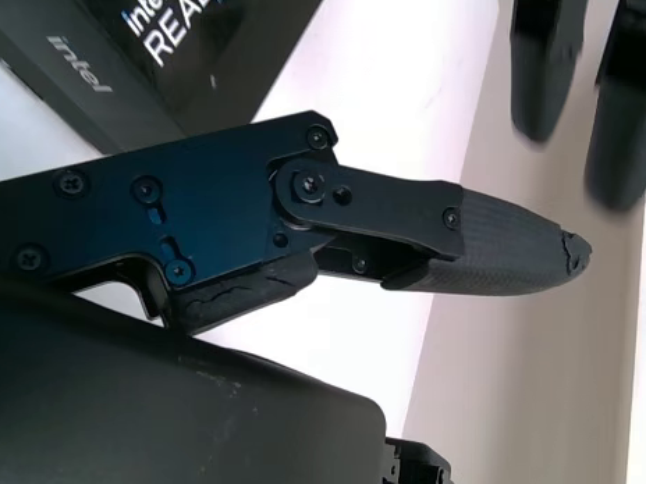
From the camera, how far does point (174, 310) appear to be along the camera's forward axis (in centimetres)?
8.2

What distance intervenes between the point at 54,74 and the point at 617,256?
60.3cm

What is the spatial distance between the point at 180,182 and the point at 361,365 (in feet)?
1.350

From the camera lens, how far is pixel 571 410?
55.1 cm

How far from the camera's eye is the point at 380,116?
1.527ft

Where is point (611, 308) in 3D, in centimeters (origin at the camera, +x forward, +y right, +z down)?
(58.2, 31.5, 7.2)

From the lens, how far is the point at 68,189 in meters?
0.075

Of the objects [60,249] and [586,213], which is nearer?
[60,249]

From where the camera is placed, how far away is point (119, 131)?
0.186 m

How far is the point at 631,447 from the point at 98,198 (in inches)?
19.97

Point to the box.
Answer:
(151, 27)

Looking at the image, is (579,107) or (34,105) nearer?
(34,105)

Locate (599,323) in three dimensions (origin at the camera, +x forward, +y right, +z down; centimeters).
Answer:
(57.8, 30.0, 8.8)

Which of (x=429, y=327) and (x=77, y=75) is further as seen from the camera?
(x=429, y=327)

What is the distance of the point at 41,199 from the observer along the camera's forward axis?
74 millimetres

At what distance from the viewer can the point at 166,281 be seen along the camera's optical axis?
79 mm

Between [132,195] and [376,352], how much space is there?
1.474ft

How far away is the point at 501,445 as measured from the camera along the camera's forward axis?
557mm
